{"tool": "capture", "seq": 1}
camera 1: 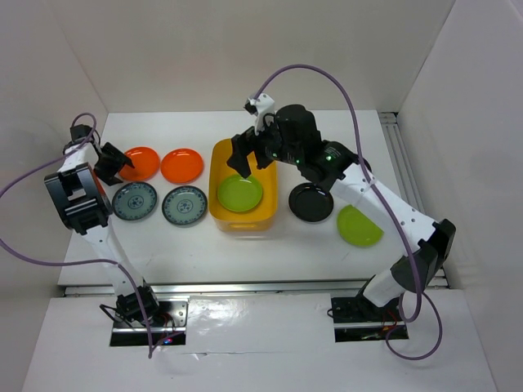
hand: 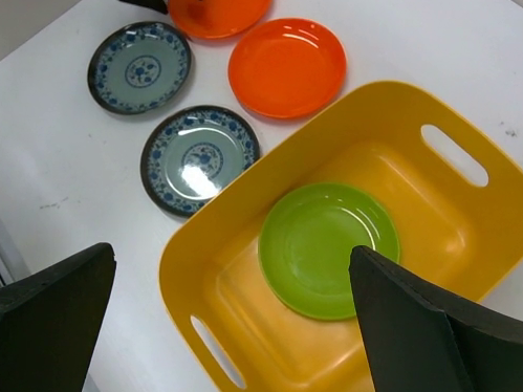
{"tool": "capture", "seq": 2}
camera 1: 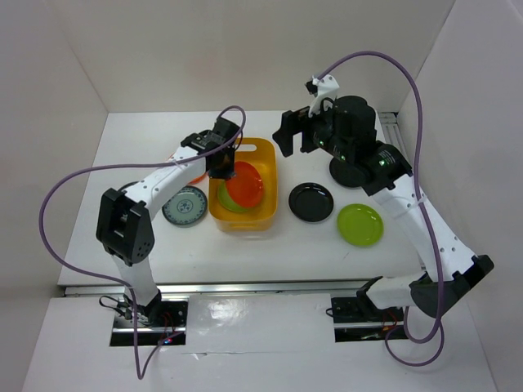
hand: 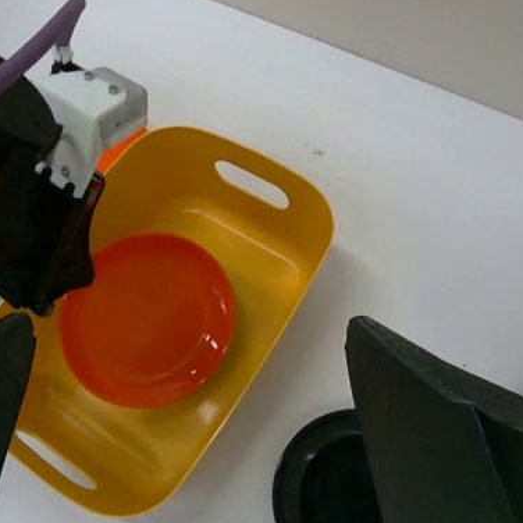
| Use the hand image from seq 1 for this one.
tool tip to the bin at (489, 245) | 348 mm |
